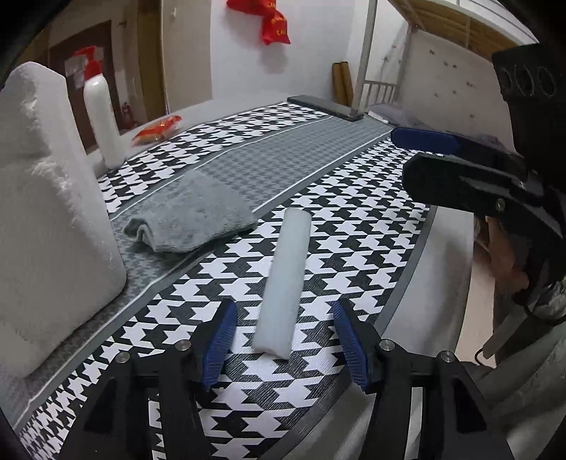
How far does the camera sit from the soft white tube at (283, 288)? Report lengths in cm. 13 centimeters
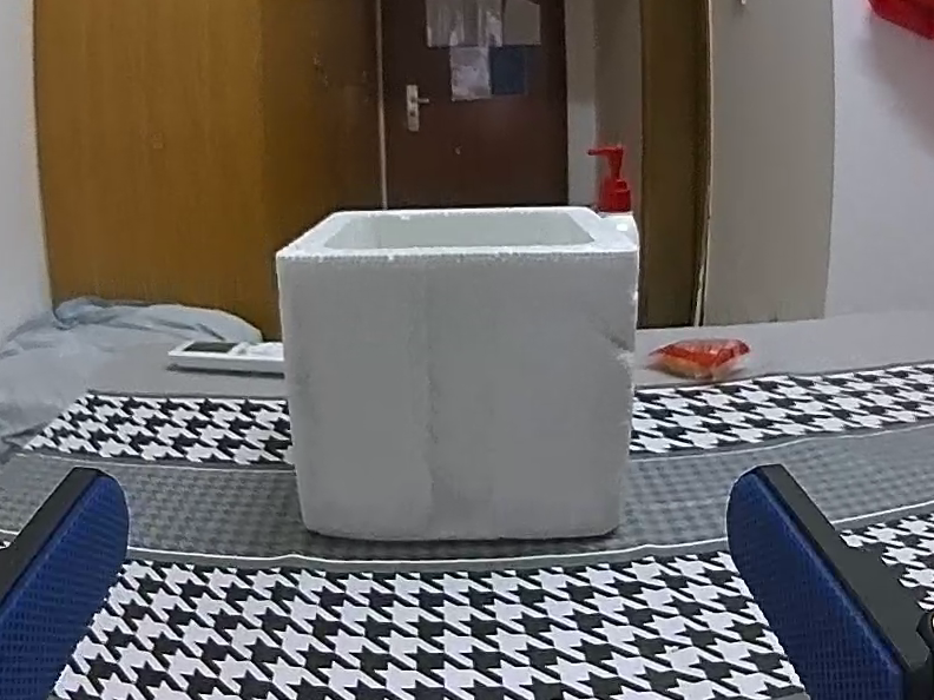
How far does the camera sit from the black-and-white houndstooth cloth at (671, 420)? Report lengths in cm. 52 centimeters
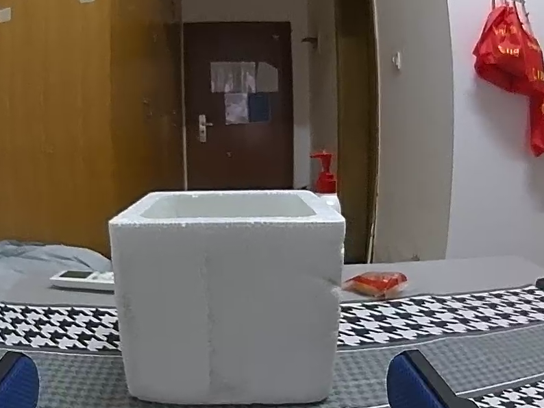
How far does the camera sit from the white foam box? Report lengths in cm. 31 centimeters
